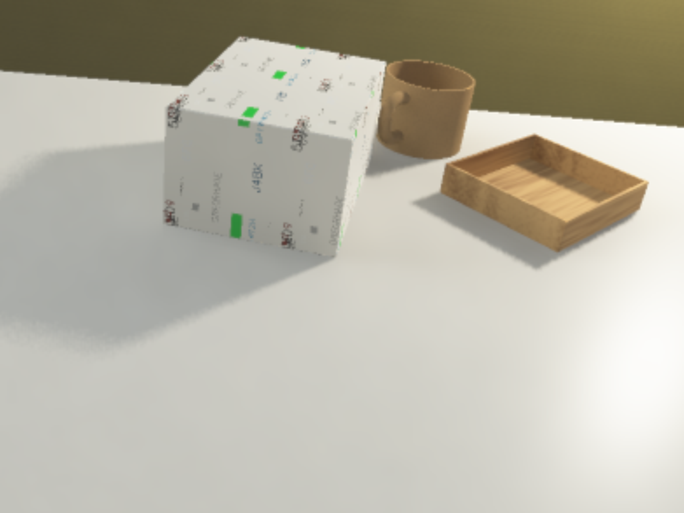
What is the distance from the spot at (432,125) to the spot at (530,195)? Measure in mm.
~92 millimetres
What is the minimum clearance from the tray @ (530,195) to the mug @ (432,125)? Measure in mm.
~36 millimetres
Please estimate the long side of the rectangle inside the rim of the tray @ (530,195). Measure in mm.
~110 millimetres
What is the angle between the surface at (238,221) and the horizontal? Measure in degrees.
~90°
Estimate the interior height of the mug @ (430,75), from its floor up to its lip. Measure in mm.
~54 millimetres
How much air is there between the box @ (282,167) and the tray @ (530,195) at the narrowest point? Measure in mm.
~56 millimetres
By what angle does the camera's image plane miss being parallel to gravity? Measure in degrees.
~30°
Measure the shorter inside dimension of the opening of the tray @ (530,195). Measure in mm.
~95 millimetres
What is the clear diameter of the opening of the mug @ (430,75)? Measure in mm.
~67 millimetres
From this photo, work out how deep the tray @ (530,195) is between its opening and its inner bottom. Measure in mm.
~21 millimetres
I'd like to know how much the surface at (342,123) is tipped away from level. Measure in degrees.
~0°
